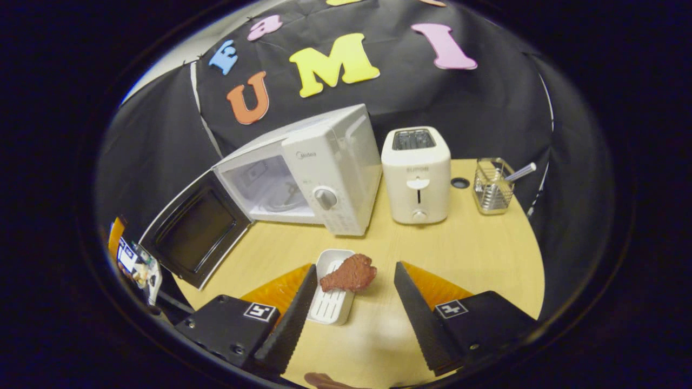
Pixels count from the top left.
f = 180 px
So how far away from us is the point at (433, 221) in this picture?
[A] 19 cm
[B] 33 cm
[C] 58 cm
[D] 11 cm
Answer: B
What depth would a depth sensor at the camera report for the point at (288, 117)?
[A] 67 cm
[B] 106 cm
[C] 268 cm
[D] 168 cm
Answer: A
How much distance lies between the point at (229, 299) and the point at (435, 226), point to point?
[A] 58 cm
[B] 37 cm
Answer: B
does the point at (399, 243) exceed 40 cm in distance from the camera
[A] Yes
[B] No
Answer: B
